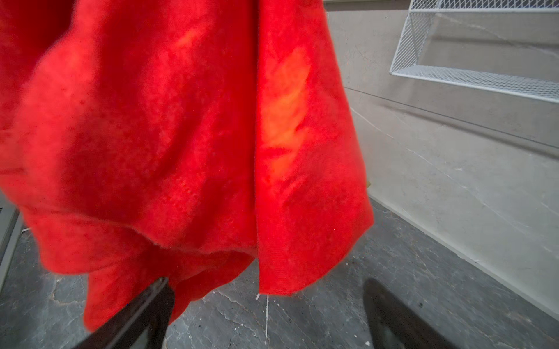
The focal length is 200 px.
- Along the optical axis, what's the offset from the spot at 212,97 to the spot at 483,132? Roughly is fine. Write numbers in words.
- twenty-eight centimetres
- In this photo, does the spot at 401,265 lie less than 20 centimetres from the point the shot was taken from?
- no
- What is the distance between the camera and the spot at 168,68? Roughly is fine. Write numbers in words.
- seven centimetres
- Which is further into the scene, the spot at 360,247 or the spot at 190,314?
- the spot at 360,247
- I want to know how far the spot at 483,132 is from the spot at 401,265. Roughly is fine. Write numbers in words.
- twenty-seven centimetres
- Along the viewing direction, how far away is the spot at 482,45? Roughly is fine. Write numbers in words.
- thirty-three centimetres
